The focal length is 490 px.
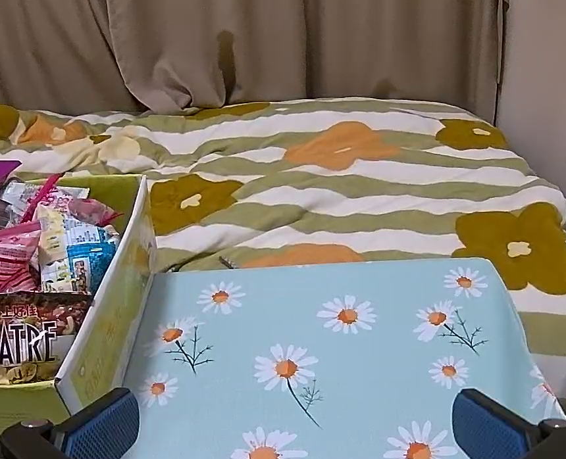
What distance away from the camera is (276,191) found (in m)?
1.05

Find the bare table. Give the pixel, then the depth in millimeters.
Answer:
(351,346), 478 millimeters

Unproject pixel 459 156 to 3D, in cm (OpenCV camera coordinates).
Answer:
(43.5, -18.7, 115.4)

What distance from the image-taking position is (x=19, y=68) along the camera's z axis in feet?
4.87

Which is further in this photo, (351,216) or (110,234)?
(351,216)

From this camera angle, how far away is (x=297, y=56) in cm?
152.4

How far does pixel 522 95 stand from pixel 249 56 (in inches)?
33.61

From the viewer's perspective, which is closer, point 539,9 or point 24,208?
point 24,208

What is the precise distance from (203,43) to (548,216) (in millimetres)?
1099

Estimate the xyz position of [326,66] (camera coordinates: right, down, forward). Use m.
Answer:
(0.143, -0.549, 1.575)

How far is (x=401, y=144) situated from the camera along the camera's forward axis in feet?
3.98

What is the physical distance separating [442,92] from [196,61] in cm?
82.0

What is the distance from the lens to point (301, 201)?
1019 millimetres

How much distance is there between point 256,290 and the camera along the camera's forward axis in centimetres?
55.4

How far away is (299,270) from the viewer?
1.908ft

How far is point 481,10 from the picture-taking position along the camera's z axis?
4.541 ft

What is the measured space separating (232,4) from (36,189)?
3.499ft

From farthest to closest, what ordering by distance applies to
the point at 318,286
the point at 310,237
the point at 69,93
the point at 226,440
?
the point at 69,93, the point at 310,237, the point at 318,286, the point at 226,440

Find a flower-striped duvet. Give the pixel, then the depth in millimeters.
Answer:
(318, 169), 1129 millimeters
